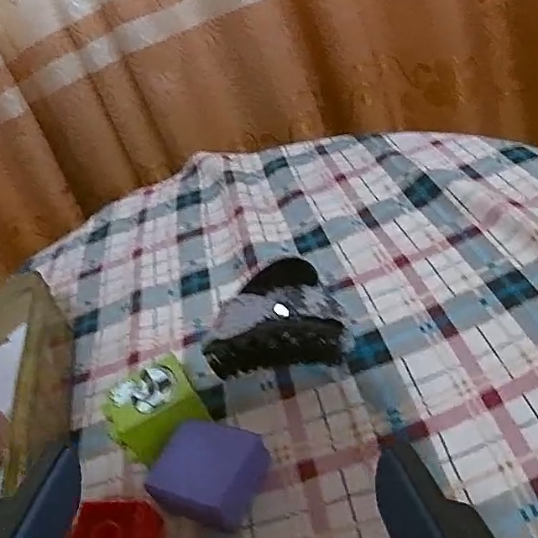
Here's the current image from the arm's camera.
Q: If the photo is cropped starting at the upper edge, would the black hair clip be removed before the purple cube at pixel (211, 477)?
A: yes
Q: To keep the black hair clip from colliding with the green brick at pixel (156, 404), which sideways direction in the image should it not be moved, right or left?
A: left
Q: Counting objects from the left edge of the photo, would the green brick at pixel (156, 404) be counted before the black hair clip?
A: yes
